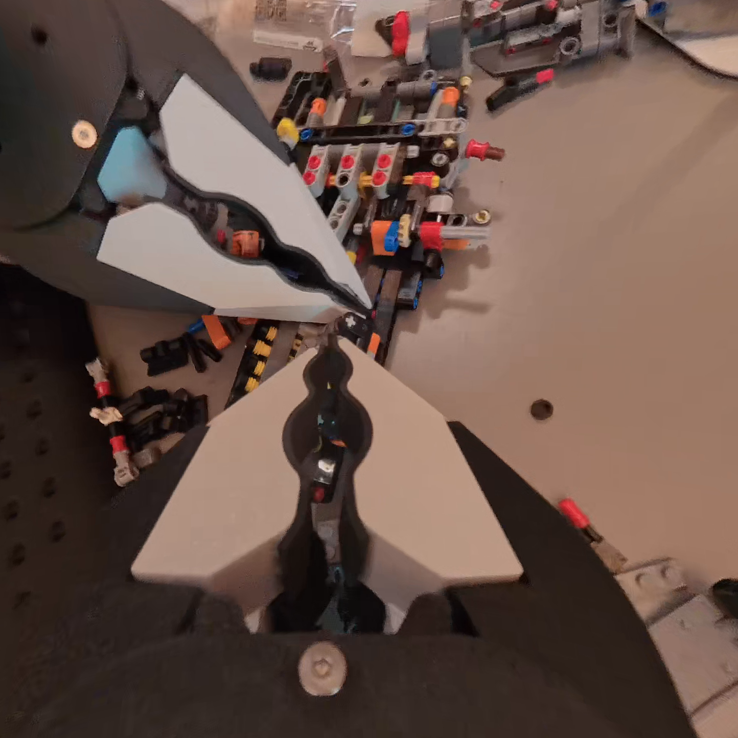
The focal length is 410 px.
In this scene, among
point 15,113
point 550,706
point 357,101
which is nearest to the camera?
point 550,706

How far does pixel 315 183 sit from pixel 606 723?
0.19 metres

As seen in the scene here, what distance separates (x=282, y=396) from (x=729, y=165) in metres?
0.21

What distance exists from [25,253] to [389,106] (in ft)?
0.51

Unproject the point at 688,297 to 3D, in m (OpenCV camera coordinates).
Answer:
(0.122, -0.027, 0.175)

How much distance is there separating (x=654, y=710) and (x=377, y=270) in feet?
0.54

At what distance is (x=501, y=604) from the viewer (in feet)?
0.20

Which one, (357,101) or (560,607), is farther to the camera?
(357,101)

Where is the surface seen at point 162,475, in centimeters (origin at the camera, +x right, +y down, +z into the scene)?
(-4.1, 2.1, 7.6)

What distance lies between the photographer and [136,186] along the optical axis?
0.14 meters

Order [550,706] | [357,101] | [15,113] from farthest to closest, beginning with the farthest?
1. [357,101]
2. [15,113]
3. [550,706]

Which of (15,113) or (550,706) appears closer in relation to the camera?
(550,706)

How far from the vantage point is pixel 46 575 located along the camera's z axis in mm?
161

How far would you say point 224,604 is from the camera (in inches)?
2.19

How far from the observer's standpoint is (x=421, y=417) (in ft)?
0.32

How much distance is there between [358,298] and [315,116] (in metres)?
0.10

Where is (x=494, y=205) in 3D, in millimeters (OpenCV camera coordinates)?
(57, -77, 204)

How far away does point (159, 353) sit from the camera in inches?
8.05

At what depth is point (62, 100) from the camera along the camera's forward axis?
0.361 feet

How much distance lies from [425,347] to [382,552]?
5.03 inches

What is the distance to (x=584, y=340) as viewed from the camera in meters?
0.18

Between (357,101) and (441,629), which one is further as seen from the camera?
(357,101)

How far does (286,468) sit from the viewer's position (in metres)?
0.08
